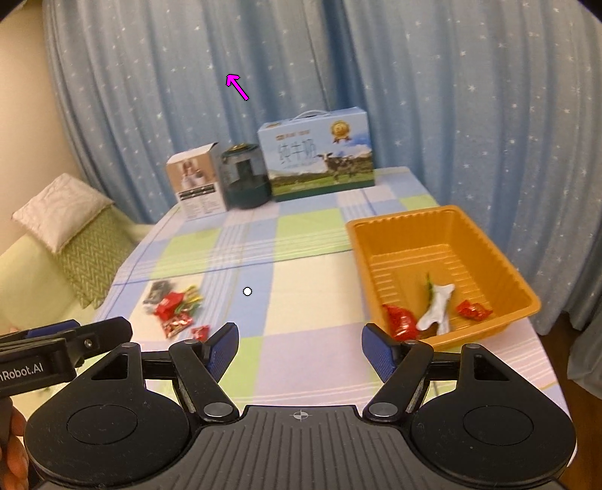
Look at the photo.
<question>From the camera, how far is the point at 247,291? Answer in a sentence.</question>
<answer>From where the picture was taken, the point at 247,291 is about 19.4 in away.</answer>
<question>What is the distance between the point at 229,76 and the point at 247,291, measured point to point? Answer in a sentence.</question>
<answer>The point at 229,76 and the point at 247,291 sit about 31.5 in from each other.</answer>
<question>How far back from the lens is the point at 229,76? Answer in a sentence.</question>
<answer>The range from the camera to the point at 229,76 is 32.8 in.</answer>
